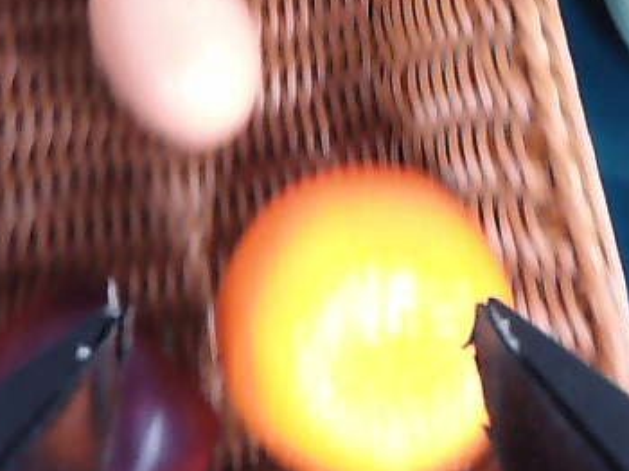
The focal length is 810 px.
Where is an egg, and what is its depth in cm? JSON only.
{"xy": [173, 22], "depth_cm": 21.1}
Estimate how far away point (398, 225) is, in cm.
19.9
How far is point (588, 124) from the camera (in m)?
0.288
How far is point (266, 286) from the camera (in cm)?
19.7
